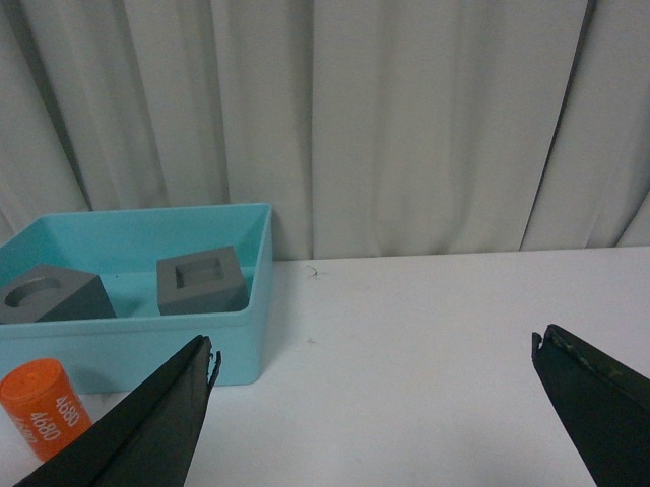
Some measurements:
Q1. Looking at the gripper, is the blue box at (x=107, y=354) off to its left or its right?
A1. Left

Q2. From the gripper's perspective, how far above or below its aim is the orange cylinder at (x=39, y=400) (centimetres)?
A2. Down by 19.0 cm

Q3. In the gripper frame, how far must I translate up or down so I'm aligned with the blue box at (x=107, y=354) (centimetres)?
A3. Down by 20.5 cm

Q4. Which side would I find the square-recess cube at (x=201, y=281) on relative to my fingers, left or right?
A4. Left

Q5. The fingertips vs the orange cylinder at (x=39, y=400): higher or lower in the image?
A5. Higher

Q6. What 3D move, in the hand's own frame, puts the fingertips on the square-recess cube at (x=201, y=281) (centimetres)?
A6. Left by 14.8 cm, down by 18.8 cm, forward by 29.6 cm

